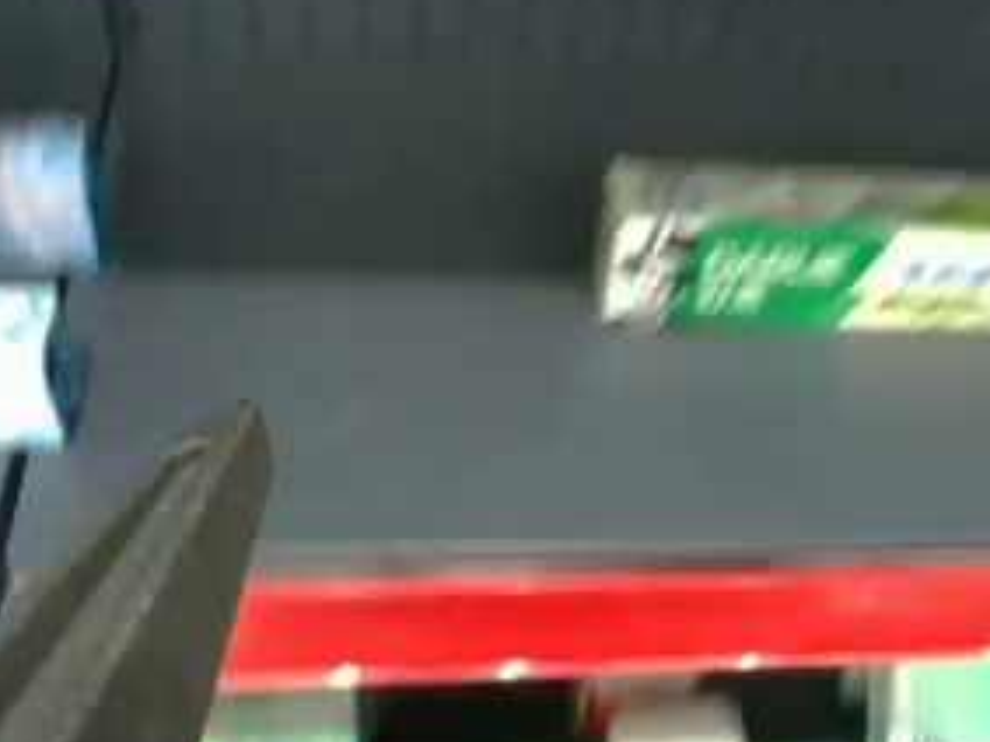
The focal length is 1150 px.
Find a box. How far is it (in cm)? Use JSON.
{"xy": [743, 246], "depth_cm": 43.3}
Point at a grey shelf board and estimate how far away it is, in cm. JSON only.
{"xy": [495, 432], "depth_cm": 41.4}
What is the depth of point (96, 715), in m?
0.087
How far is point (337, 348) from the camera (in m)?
0.430
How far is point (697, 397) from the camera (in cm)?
43.8
